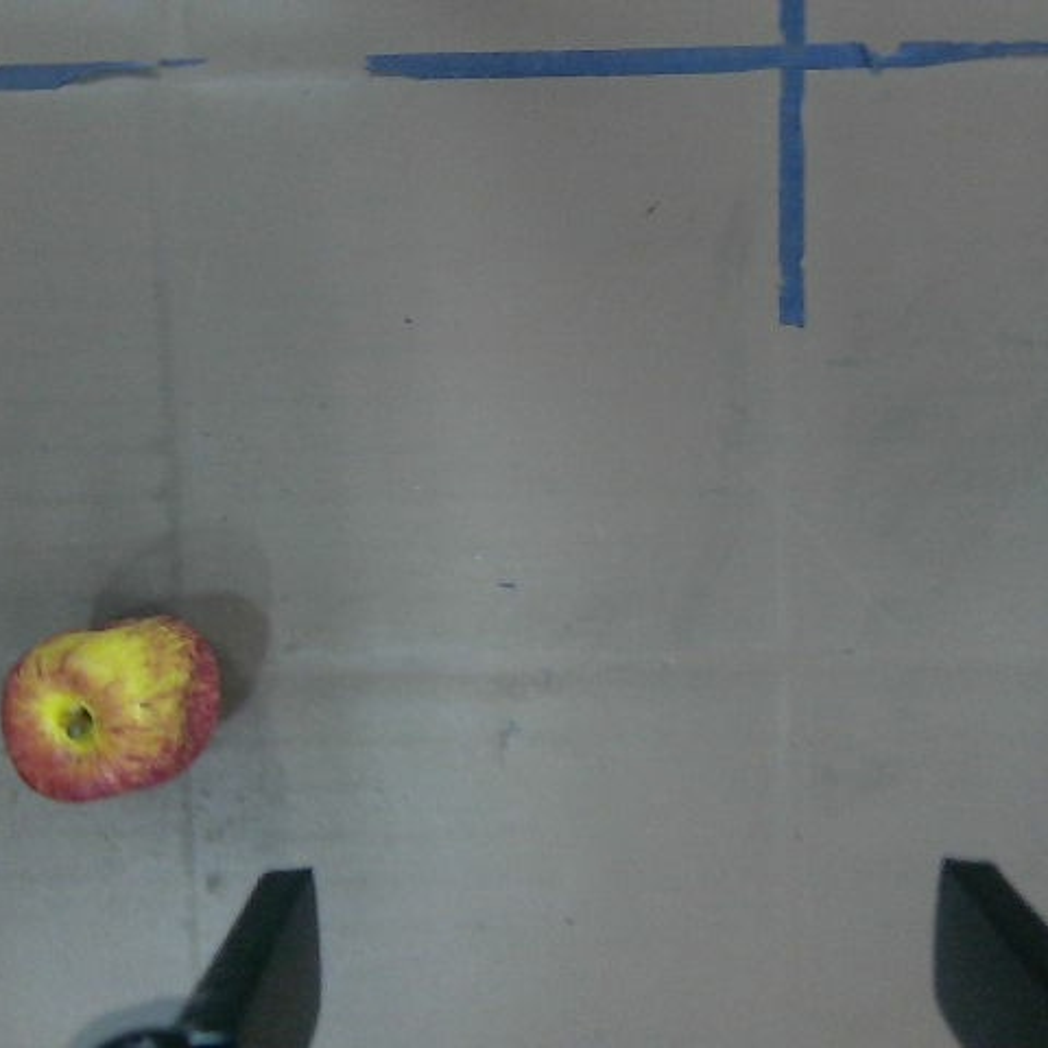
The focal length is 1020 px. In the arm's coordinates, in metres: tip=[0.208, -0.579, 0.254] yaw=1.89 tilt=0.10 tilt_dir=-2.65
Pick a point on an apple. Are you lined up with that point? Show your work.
Apple: pixel (112, 708)
Spot straight below the gripper: (589, 658)
Offset right in the picture ≈ -0.166 m
Offset up in the picture ≈ -0.004 m
Picture right, in the arm's axes = (cos(yaw), sin(yaw)) = (cos(1.89), sin(1.89)) = (-0.314, 0.949)
Picture up, in the arm's axes = (-sin(yaw), cos(yaw)) = (-0.949, -0.314)
Move = offset right × picture right + offset up × picture up = -0.166 × (-0.314, 0.949) + (-0.004) × (-0.949, -0.314) = (0.056, -0.156) m
New position = tip + move = (0.208, -0.579) + (0.056, -0.156) = (0.264, -0.735) m
Distance to move = √(0.056² + (-0.156)²) = 0.166 m
Lined up (within 0.02 m)? 0.166 ≥ 0.02, so no
